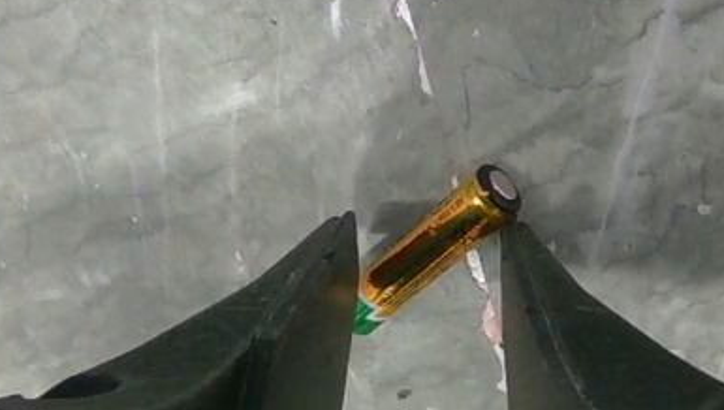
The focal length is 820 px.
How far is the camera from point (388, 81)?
14.4cm

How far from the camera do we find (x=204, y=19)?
0.149 m

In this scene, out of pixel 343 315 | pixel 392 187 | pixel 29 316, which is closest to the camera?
pixel 343 315

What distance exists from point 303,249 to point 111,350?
0.283 ft

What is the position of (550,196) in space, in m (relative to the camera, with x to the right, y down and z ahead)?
(0.034, -0.002, 0.145)

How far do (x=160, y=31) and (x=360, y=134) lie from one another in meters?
0.041

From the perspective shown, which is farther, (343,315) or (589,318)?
(343,315)

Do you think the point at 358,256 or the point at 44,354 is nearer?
the point at 358,256

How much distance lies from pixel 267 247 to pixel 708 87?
0.296ft

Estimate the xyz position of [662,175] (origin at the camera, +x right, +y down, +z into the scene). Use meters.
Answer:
(0.052, -0.005, 0.137)

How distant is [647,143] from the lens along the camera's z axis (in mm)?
135

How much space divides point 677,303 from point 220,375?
9.8cm

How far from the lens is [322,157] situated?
0.510 ft

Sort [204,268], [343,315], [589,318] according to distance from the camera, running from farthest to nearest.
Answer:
1. [204,268]
2. [343,315]
3. [589,318]

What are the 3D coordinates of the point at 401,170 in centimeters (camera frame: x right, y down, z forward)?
(0.8, -0.7, 15.1)

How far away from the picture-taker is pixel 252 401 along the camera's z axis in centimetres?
7.8

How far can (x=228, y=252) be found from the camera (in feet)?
0.567

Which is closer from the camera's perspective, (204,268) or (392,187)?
(392,187)

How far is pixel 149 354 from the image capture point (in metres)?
0.090

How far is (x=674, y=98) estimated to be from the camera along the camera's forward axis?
13.0 centimetres

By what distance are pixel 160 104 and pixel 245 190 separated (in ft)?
0.076

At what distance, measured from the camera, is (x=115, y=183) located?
0.567ft

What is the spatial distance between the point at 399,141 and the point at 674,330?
0.063 m
